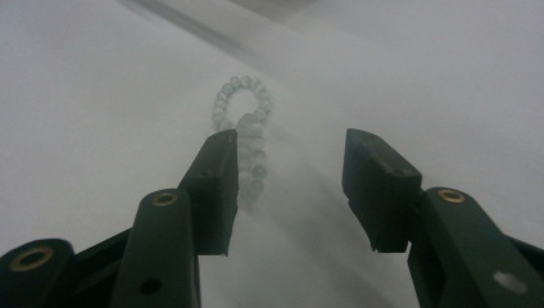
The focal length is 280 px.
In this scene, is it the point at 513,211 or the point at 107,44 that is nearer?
the point at 513,211

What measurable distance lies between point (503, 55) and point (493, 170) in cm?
7.5

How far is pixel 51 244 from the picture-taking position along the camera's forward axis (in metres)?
0.059

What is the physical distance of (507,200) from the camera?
0.372 ft

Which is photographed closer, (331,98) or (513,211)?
(513,211)

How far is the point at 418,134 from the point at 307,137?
0.053m

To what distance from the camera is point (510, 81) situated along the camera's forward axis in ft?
0.468

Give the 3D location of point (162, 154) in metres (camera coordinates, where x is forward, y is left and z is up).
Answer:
(0.135, 0.053, 0.000)

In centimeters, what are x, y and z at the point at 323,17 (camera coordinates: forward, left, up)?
(17.7, -3.3, 8.7)

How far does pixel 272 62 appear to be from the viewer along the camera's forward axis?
0.160 m

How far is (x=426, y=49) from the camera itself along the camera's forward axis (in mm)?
157

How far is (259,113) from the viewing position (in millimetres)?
140

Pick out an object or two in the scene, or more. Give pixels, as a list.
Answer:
- bead string (248, 121)

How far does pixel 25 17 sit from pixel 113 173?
6.53 inches

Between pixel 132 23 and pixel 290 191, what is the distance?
161 millimetres

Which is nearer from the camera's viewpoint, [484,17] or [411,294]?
[411,294]

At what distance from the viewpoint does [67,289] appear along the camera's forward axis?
0.178ft

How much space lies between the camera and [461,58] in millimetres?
152
